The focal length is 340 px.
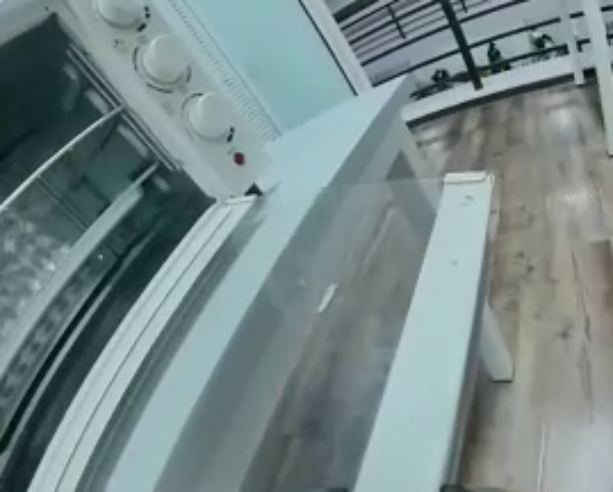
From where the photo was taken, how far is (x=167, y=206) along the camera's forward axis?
31.4 centimetres

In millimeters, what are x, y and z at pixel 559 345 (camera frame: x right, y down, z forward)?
(648, 240, 705)

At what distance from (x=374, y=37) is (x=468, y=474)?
9.230ft

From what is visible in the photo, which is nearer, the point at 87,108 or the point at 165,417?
the point at 165,417

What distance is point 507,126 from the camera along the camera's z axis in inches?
65.87

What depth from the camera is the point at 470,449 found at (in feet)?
2.204

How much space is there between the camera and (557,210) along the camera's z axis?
1.034 m

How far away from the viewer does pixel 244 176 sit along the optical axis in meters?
0.333

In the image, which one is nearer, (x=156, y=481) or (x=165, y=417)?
(x=156, y=481)

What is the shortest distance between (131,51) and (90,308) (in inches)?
8.03

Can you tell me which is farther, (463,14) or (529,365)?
(463,14)

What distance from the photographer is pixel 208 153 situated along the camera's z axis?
309mm

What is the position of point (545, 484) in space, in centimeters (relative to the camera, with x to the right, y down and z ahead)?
(50.1, 50.6, 50.6)

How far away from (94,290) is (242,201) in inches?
5.44

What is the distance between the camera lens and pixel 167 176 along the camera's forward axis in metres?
0.312

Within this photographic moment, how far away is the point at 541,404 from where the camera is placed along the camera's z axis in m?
0.636

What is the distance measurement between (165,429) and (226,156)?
23.5cm

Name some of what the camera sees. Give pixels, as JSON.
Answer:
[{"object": "handle", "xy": [431, 363]}]
